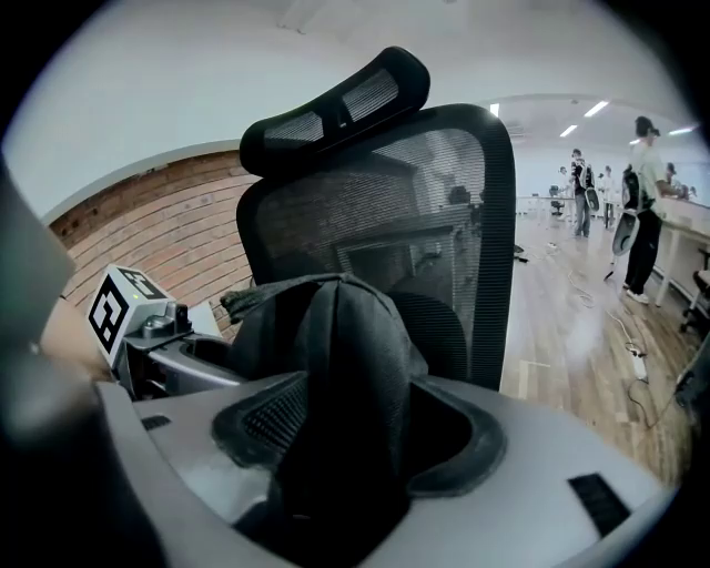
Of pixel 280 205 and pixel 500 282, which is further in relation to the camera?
pixel 280 205

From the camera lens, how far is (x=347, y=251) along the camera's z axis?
272mm

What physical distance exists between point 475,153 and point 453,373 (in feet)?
1.143

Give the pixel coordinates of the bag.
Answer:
(343, 356)

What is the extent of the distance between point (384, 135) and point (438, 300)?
0.269m

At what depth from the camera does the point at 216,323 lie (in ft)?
2.175

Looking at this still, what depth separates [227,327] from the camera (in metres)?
0.703

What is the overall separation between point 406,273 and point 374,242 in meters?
0.069

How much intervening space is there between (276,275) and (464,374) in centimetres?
40.8

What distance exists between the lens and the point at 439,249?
0.728ft

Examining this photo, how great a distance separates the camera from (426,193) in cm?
21.2

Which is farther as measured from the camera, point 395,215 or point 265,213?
point 265,213

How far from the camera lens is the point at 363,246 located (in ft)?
0.857

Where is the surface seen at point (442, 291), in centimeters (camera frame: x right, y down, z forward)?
(12.7, 0.7, 23.1)

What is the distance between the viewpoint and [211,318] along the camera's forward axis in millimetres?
641

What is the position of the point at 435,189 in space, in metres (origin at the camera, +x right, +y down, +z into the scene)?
(0.113, -0.139, 0.206)

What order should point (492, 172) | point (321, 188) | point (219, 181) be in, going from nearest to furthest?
1. point (492, 172)
2. point (321, 188)
3. point (219, 181)

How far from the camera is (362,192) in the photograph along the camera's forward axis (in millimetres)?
244
